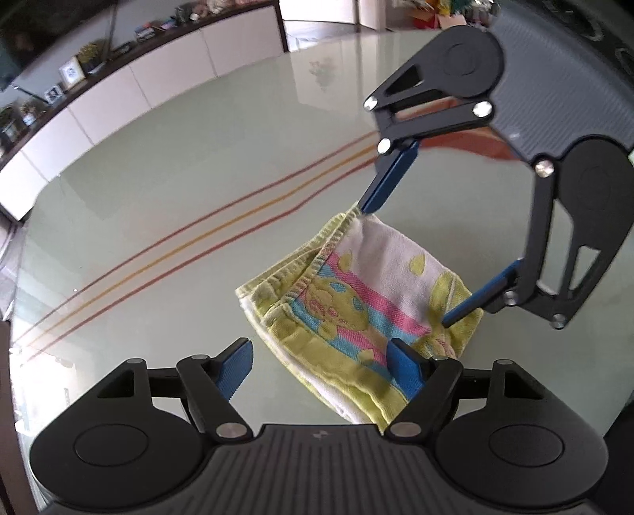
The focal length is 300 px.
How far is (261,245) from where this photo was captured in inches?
9.90

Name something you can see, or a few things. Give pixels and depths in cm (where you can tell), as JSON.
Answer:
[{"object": "glass table", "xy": [157, 197]}, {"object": "small folded towel", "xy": [356, 300]}, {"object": "long white cabinet", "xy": [157, 72], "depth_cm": 107.5}]

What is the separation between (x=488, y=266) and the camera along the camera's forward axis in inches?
8.55

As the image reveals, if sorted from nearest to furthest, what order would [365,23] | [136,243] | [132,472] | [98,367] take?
[132,472], [98,367], [136,243], [365,23]

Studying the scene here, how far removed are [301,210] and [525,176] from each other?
257mm

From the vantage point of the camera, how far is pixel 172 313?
228mm

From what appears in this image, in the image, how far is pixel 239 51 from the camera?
117.6 cm

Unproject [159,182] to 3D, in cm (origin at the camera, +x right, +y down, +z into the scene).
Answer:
(-20.4, -10.6, 31.7)

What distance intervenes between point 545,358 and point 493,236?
0.386ft

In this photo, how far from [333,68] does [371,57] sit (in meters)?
0.09

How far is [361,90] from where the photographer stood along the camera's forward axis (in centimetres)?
37.0

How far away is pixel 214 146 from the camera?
336 millimetres

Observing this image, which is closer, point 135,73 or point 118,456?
point 118,456

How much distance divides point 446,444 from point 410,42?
71.6 cm

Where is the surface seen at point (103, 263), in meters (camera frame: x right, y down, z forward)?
(-0.251, -0.004, 0.266)

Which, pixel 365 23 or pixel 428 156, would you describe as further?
pixel 365 23

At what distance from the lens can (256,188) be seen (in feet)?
0.94

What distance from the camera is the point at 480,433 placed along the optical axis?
51 millimetres
